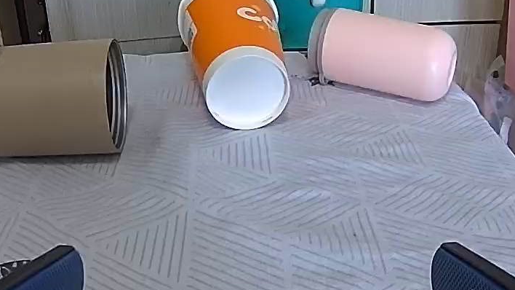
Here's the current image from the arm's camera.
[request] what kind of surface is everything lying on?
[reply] a light cloth with a striped geometric pattern
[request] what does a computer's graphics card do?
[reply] it renders images and video so they can be shown on a screen.
[request] What does the pink tumbler at <384, 55> measure lengthwise in m? Use a full sentence.
[reply] Measured end to end, the pink tumbler at <384, 55> is approximately 0.12 metres.
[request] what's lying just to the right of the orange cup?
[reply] a pink tumbler is lying on its side to the right of the orange cup.
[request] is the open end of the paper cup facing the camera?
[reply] yes, it is
[request] Ranking the tan tumbler at <46, 100> and the orange paper cup at <236, 52> by distance from the camera, which comes out farther? Use a full sentence.
[reply] Checking the tan tumbler at <46, 100> against the orange paper cup at <236, 52>, the farther from the camera turns out to be the orange paper cup.
[request] Grasp planning: width of the pink tumbler at <384, 55> in m? Use a full sentence.
[reply] To grasp the pink tumbler at <384, 55>, the gripper must open about 0.06 metres.
